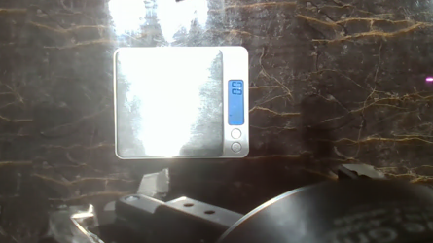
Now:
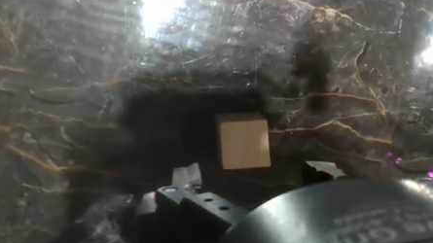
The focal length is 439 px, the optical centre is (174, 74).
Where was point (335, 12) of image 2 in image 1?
out of view
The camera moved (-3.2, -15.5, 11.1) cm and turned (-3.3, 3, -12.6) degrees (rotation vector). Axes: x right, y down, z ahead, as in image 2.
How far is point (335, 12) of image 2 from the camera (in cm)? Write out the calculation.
Same point in image 1: out of view, so can't triangulate
Estimated depth ≈ 30.0 cm
